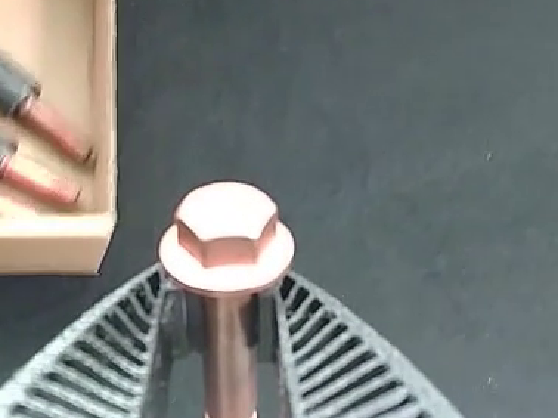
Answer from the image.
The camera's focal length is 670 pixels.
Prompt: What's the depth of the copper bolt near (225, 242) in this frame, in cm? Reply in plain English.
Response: The distance from the camera to the copper bolt near (225, 242) is 11.3 cm.

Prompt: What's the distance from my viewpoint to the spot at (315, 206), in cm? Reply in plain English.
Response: The distance between the lens and the spot at (315, 206) is 29.6 cm.

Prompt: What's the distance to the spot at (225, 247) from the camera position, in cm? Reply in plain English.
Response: The spot at (225, 247) is at a depth of 11.4 cm.

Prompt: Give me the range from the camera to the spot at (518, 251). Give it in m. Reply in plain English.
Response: The distance from the camera to the spot at (518, 251) is 0.331 m.

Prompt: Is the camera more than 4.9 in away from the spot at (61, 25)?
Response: Yes.

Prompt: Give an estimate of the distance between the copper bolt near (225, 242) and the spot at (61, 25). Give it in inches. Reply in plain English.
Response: The Euclidean distance from the copper bolt near (225, 242) to the spot at (61, 25) measures 7.9 in.

